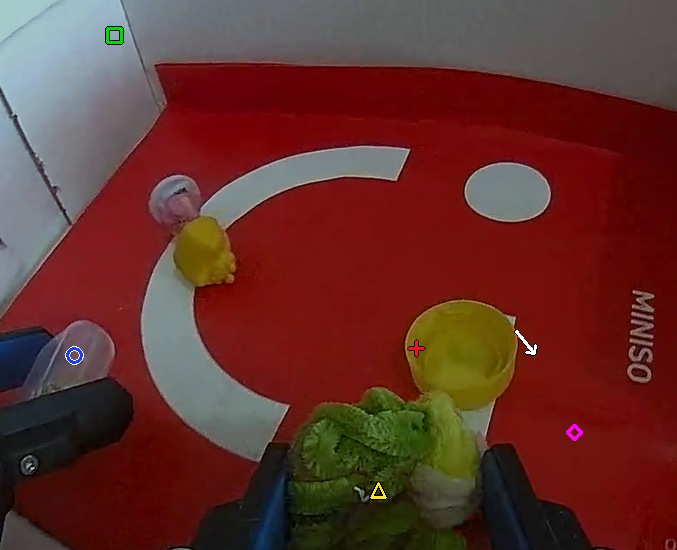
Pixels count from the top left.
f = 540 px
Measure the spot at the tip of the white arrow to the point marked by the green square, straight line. 23.2 centimeters
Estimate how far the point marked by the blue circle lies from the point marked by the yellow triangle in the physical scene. 10.6 centimeters
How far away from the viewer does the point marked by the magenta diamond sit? 12.8 centimeters
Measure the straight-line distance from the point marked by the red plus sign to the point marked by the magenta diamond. 4.9 centimeters
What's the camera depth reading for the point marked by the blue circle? 15.2 centimeters
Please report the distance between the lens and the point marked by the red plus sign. 14.6 centimeters
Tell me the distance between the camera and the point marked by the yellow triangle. 10.2 centimeters
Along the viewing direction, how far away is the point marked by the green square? 22.8 centimeters
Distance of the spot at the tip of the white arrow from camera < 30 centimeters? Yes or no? yes
